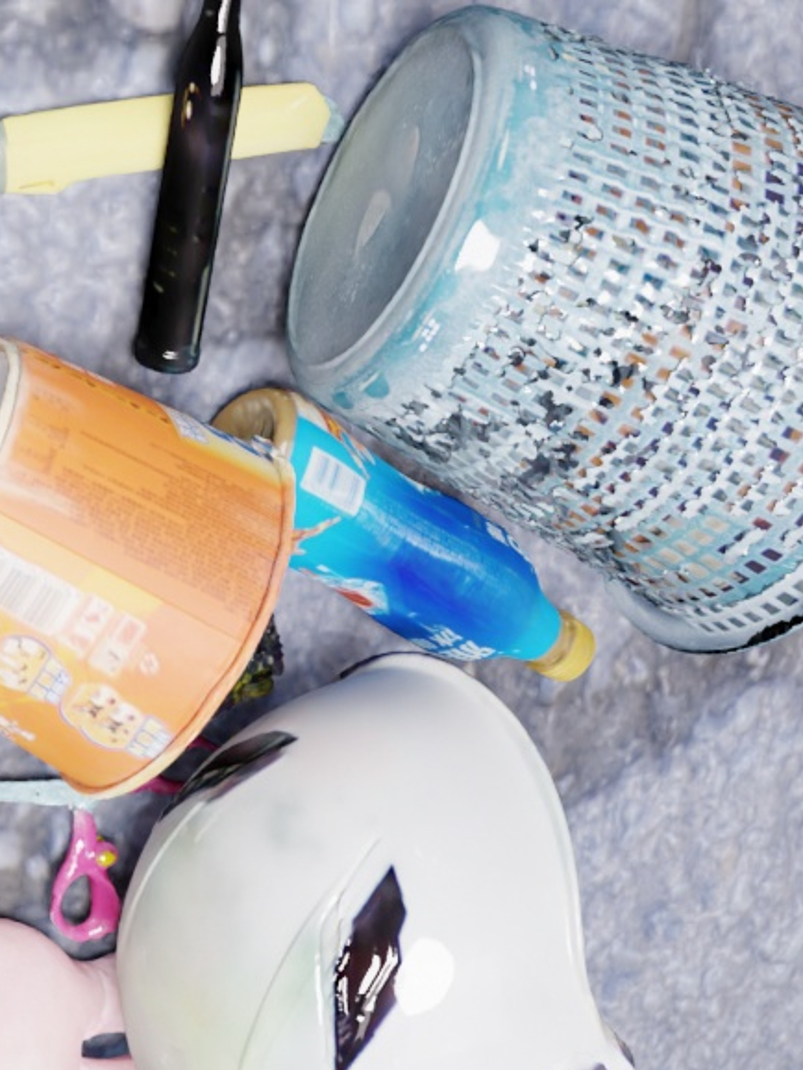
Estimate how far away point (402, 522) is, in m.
0.701
